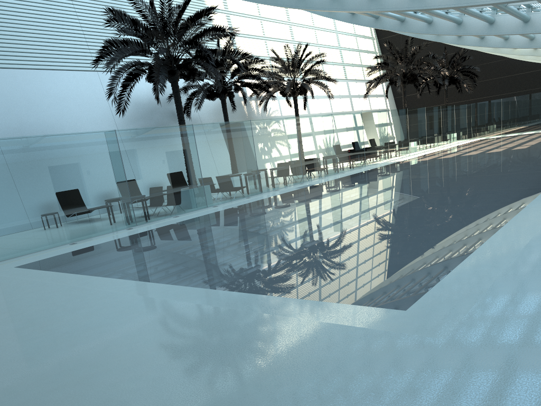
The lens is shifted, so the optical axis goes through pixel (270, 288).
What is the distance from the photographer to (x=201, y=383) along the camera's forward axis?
3455mm

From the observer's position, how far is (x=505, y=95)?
35.5 metres

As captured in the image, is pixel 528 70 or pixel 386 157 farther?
pixel 528 70

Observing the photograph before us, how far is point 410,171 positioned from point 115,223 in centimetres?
1157

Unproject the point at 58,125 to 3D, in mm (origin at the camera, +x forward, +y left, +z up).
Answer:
(17971, 8255, 6385)

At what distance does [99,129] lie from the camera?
19222mm

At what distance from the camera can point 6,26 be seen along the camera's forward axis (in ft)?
55.8

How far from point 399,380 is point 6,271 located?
347 inches

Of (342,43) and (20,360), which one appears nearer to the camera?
(20,360)

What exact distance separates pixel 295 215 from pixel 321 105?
2366 cm

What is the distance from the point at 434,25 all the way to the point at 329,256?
12.2 metres

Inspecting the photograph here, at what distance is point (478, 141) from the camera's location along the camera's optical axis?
32.6 metres

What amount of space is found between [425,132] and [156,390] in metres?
29.9

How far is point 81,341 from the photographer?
4.70 m

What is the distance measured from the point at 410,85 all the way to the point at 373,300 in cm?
4051

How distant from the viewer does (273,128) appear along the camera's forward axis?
17632 mm

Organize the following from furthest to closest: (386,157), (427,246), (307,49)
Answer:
1. (307,49)
2. (386,157)
3. (427,246)

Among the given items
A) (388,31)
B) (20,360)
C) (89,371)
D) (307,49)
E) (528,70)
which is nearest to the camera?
(89,371)

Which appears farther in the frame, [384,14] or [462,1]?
[384,14]

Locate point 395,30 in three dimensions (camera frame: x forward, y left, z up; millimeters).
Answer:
(15664, -4249, 8781)

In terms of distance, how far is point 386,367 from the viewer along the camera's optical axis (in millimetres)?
3280

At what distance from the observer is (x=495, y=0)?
8708mm

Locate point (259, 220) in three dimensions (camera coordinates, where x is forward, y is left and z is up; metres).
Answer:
(11.20, 0.26, 1.65)
